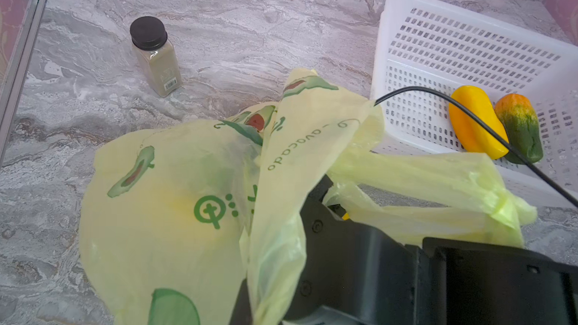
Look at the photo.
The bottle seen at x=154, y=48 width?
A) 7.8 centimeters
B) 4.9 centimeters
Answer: B)
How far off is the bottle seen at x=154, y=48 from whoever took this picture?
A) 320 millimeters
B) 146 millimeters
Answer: A)
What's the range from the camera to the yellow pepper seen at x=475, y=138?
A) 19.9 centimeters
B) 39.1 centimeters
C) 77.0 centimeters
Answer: B)
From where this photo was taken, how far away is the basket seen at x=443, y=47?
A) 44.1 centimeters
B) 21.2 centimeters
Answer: A)
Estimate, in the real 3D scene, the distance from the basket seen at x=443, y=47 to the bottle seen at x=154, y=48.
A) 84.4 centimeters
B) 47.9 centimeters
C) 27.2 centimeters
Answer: B)
